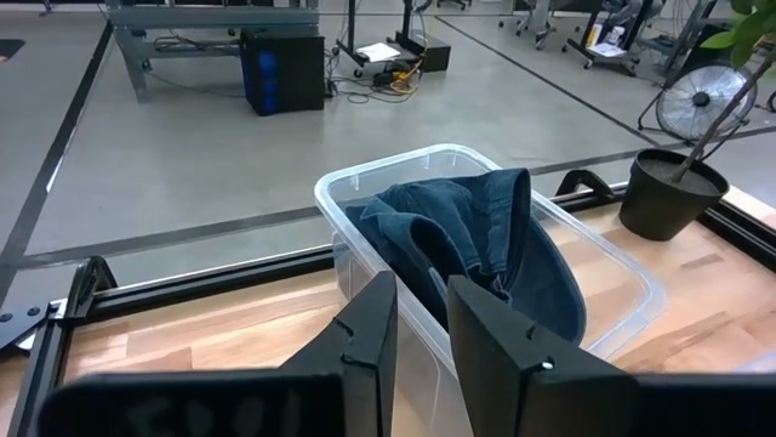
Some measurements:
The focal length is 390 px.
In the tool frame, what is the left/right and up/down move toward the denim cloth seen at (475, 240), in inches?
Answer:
2.6 in right, 3.3 in down
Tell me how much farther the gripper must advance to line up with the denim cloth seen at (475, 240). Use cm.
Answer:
23.7 cm
